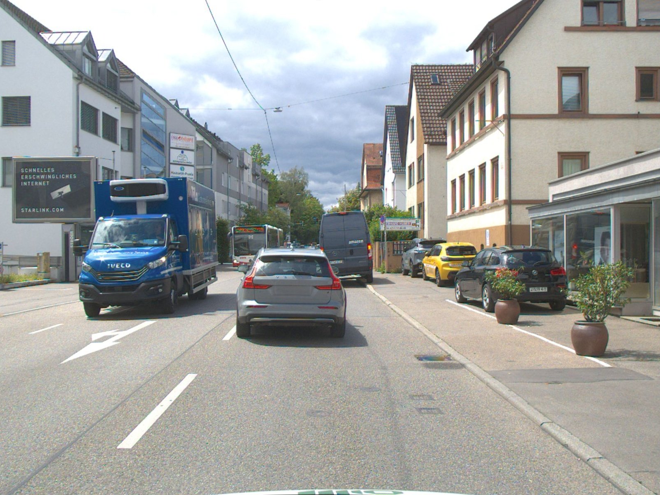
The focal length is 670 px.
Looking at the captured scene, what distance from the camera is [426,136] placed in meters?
39.4

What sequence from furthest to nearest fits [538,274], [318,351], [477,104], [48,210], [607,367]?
1. [48,210]
2. [477,104]
3. [538,274]
4. [318,351]
5. [607,367]

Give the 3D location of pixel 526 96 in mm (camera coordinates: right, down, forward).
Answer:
(6935, -5070, 23615)

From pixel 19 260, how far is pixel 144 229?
912 inches

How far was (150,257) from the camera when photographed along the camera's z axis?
14.9 m

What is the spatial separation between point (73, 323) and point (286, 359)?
6.44 metres

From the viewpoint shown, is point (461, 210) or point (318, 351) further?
point (461, 210)

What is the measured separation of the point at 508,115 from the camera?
2349cm

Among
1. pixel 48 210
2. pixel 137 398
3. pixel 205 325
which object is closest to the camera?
pixel 137 398

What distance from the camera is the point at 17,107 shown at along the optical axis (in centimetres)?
3680

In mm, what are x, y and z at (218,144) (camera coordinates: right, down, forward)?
(-12750, -11213, 75690)

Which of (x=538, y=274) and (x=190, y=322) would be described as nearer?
(x=190, y=322)

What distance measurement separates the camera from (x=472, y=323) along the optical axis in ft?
43.2

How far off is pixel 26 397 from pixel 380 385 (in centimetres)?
376

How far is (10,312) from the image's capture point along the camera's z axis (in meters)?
16.3

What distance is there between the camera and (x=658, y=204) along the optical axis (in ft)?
39.5

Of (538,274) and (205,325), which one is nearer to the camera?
(205,325)

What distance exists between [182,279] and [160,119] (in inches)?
1344

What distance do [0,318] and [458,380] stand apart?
38.2ft

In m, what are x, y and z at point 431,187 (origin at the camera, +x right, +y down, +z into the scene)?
(5.99, -3.37, 39.50)

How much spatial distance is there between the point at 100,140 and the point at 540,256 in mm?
31704

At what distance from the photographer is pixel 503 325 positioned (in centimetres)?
1279

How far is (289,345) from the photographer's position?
34.9 feet
